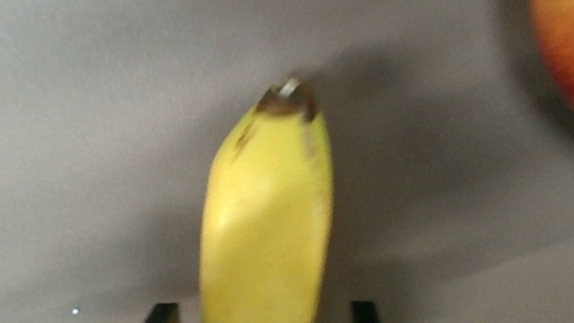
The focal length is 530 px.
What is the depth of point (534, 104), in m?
0.159
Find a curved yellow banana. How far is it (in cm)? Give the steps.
Position in the image: (265, 227)
Edge pixels: (202, 269), (323, 263)
Size in the image = √((323 - 202)² + (269 - 263)²) = 121 px
True size ≈ 3.4 cm
Depth = focal length · true size / size in the image = 530 · 3.4 / 121 = 14.9 cm
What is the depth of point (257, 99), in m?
0.160
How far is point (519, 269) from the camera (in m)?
0.181
